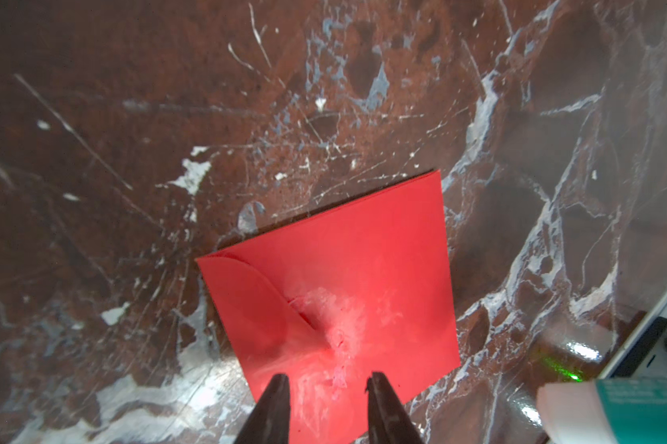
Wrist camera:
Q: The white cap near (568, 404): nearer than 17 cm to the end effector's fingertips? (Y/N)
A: Y.
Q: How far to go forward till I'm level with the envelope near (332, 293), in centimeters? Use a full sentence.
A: The remaining forward travel before the fingers are even with the envelope near (332, 293) is 3.0 cm.
